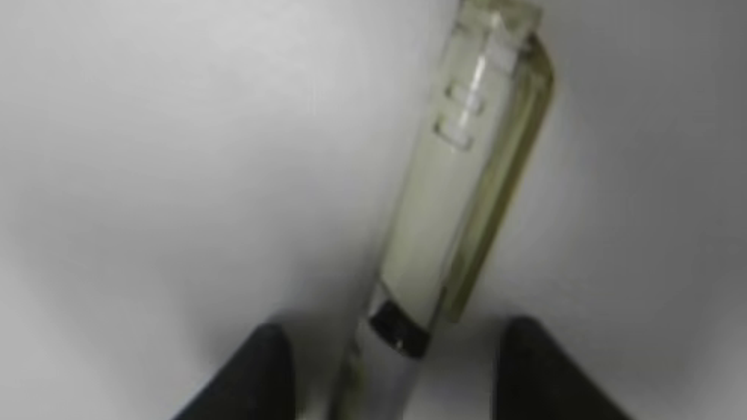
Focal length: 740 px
Query: does the pen at (403,343) fall within 4 centimetres of gripper tips
Answer yes or no.
Result: yes
